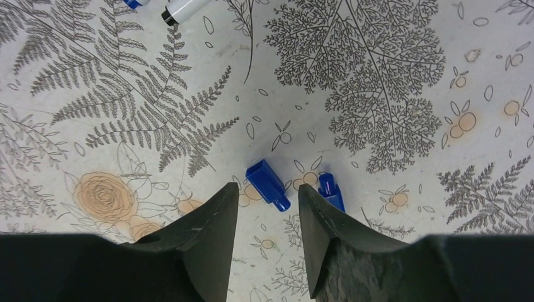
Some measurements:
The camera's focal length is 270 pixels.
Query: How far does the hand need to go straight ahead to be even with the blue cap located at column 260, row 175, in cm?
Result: 1.2cm
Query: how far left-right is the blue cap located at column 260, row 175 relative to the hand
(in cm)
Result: Left 0.5cm
